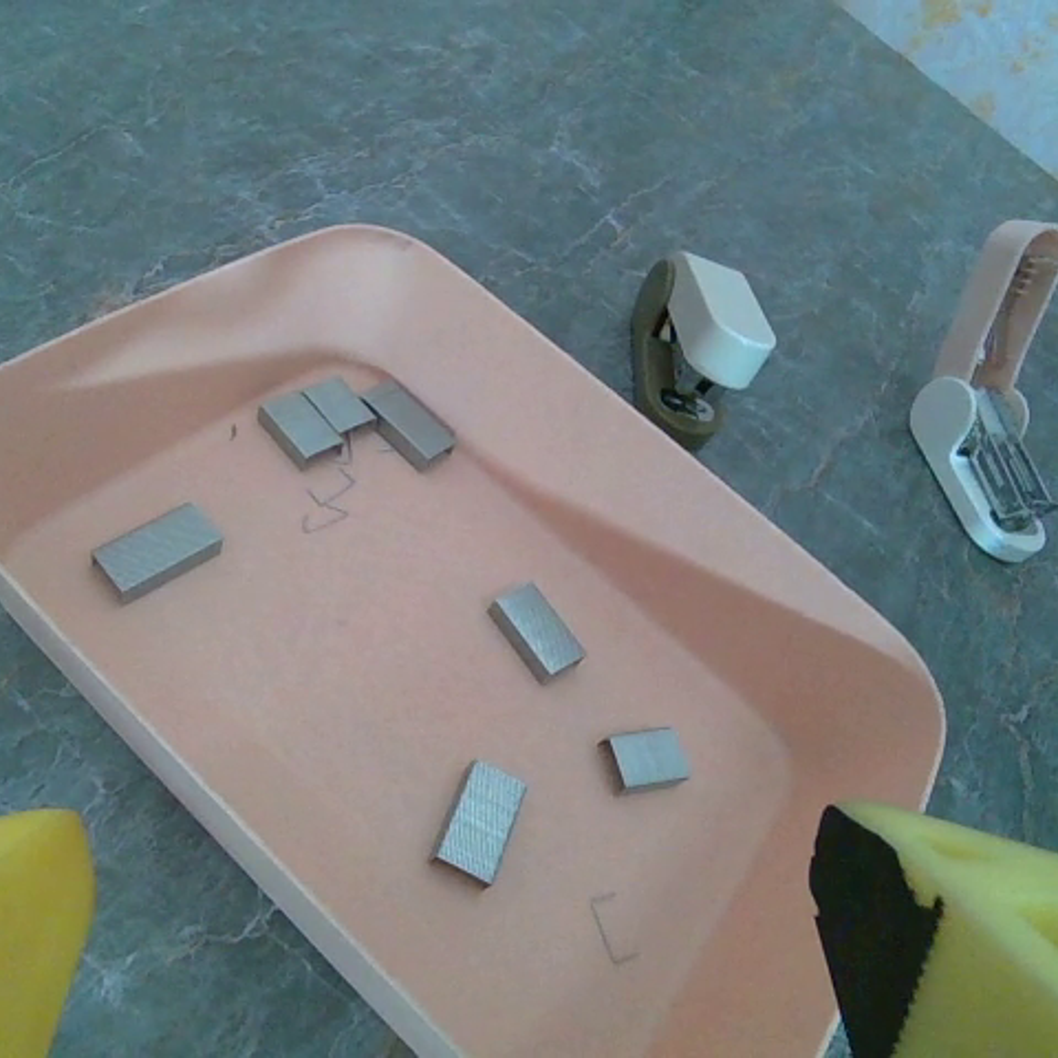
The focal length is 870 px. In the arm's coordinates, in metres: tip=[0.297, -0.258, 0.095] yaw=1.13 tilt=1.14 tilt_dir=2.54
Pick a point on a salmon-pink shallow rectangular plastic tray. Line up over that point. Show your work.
Salmon-pink shallow rectangular plastic tray: pixel (309, 684)
Spot straight below the gripper: (306, 990)
Offset right in the picture ≈ -0.006 m
Offset up in the picture ≈ 0.059 m
Picture right, in the arm's axes = (cos(yaw), sin(yaw)) = (cos(1.13), sin(1.13)) = (0.427, 0.904)
Picture up, in the arm's axes = (-sin(yaw), cos(yaw)) = (-0.904, 0.427)
Move = offset right · picture right + offset up · picture up = -0.006 · (0.427, 0.904) + 0.059 · (-0.904, 0.427) = (-0.056, 0.020) m
New position = tip + move = (0.297, -0.258) + (-0.056, 0.020) = (0.241, -0.238) m
Length of the move = √((-0.056)² + 0.020²) = 0.059 m
Already lined up (within 0.02 m)? 0.059 ≥ 0.02, so no
